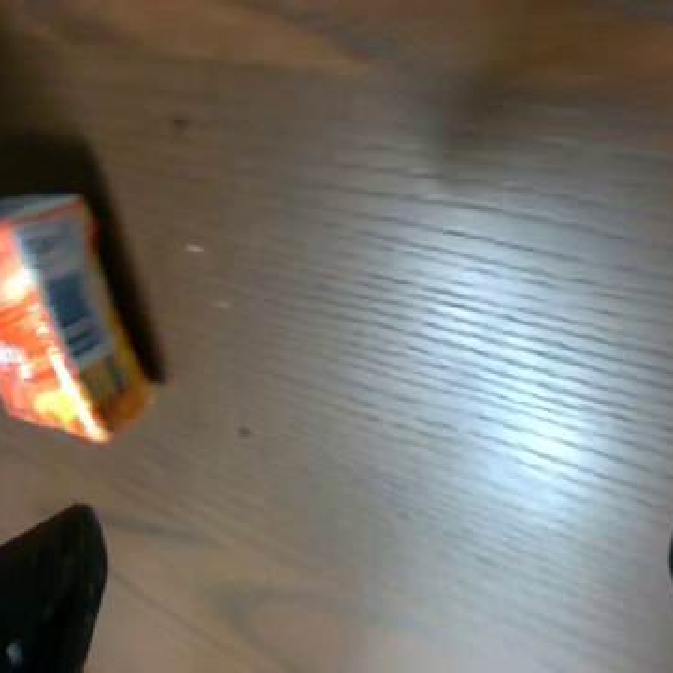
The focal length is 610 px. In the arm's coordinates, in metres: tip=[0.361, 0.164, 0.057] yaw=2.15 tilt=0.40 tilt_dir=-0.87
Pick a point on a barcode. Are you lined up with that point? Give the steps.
Barcode: at (70, 301)
Where the gripper would land: (486, 356)
Gap right in the image ≈ -0.119 m
Gap up in the image ≈ 0.001 m
Image right, in the arm's axes = (cos(yaw), sin(yaw)) = (cos(2.15), sin(2.15)) = (-0.547, 0.837)
Image up, in the arm's axes = (-sin(yaw), cos(yaw)) = (-0.837, -0.547)
Move = gap right × image right + gap up × image up = -0.119 × (-0.547, 0.837) + 0.001 × (-0.837, -0.547) = (0.064, -0.100) m
Target = tip + move = (0.361, 0.164) + (0.064, -0.100) = (0.425, 0.064) m
Length of the move = √(0.064² + (-0.100)²) = 0.119 m
Lined up (within 0.02 m)? 0.119 ≥ 0.02, so no
